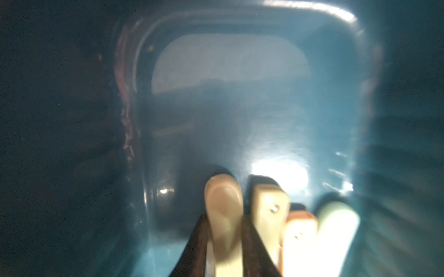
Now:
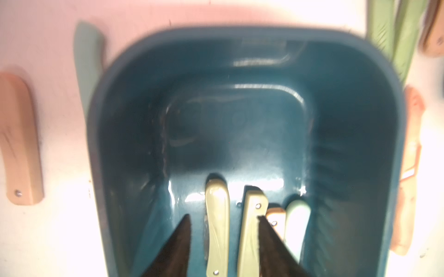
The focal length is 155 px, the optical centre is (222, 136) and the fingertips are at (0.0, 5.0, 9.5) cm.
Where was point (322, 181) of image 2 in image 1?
[381, 173]
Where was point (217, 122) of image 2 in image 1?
[216, 71]
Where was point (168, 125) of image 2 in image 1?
[133, 72]
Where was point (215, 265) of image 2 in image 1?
out of view
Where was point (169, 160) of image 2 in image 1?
[137, 131]
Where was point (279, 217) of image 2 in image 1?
[306, 226]
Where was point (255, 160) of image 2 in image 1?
[273, 138]
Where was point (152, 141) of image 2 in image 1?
[103, 95]
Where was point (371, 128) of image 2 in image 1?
out of view
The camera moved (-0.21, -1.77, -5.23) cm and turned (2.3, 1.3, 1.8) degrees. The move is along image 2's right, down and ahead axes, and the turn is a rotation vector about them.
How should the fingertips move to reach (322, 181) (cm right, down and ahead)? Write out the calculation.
Same point in image 1: (381, 173)
Lens distortion: small
Without the rotation = (381, 173) rotated by (-2.3, -1.3, -1.8) degrees = (377, 174)
Disparity in x = 377 - 322 = 55 px
Pixels from centre = 377 - 222 = 155 px
Depth = (focal length · move right - pixels from centre · move ahead) / disparity = (155 · (-0.21) - 155 · (-5.23)) / 55 = (-32.55 - (-810.65)) / 55 = 778.1 / 55 = 14.1 cm
Right of the camera ≈ 9.0 cm
Down from the camera ≈ 3.9 cm
Offset = (right, down, depth) - fingertips = (9.0, 3.9, 14.1) - (0.0, 5.0, 9.5) = (9.0, -1.1, 4.6) cm
Between the fingers? no
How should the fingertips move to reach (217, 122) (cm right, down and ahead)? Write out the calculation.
Same point in image 1: (216, 71)
Lens distortion: small
Without the rotation = (216, 71) rotated by (-2.3, -1.3, -1.8) degrees = (211, 78)
Disparity in y = 78 - 122 = -44 px
Pixels from centre = 78 - 136 = -58 px
Depth = (focal length · move down - pixels from centre · move ahead) / disparity = (155 · (-1.77) - (-58) · (-5.23)) / (-44) = (-274.35 - 303.34) / (-44) = -577.69 / (-44) = 13.1 cm
Right of the camera = (x - centre x) · depth / focal length = (217 - 222) · 13.1 / 155 = -0.4 cm
Down from the camera = (y - centre y) · depth / focal length = (122 - 136) · 13.1 / 155 = -1.2 cm
Offset = (right, down, depth) - fingertips = (-0.4, -1.2, 13.1) - (0.0, 5.0, 9.5) = (-0.4, -6.2, 3.6) cm
Between the fingers? no
